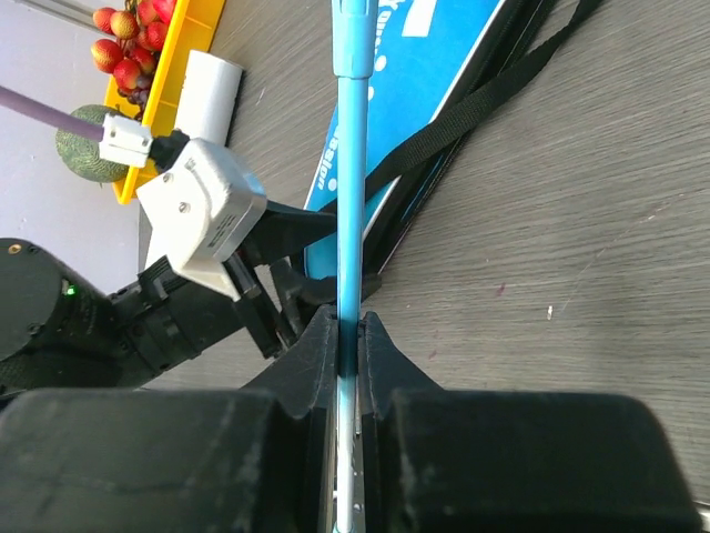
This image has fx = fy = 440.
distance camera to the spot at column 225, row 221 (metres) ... 0.19
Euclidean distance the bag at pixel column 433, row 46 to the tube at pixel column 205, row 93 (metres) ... 0.33
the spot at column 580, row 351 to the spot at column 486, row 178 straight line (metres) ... 0.13
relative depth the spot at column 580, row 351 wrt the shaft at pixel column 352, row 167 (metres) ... 0.15
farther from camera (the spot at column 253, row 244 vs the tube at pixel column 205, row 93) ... tube at pixel column 205, row 93
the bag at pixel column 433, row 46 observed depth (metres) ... 0.30
